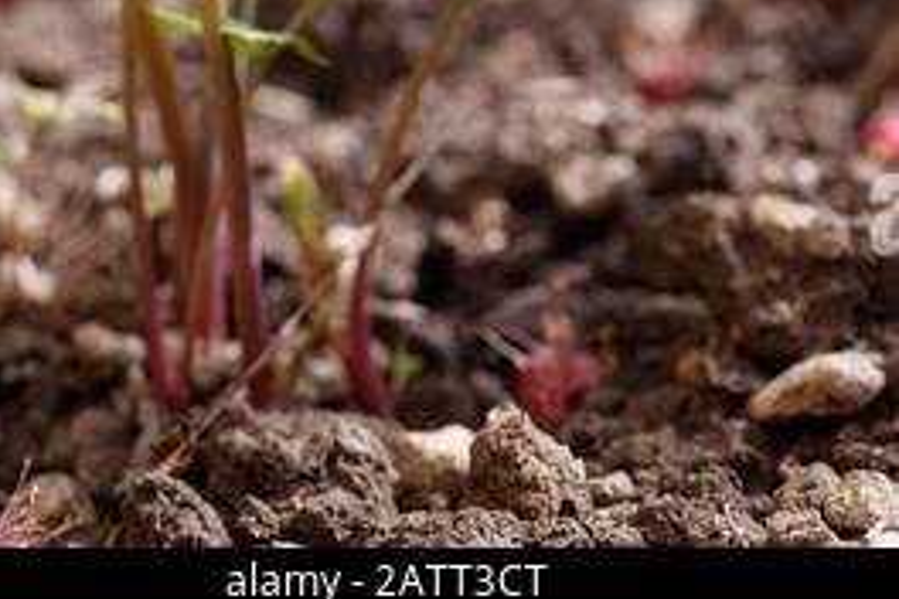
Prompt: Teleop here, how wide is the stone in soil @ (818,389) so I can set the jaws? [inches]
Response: 0.4 inches

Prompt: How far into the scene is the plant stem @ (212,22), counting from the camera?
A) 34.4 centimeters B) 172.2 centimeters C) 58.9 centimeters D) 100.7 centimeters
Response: C

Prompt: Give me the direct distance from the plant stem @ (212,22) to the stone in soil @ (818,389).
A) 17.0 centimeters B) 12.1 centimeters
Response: B

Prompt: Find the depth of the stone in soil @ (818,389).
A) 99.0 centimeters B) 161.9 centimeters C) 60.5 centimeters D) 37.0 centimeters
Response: C

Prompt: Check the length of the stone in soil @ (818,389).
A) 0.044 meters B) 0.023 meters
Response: B

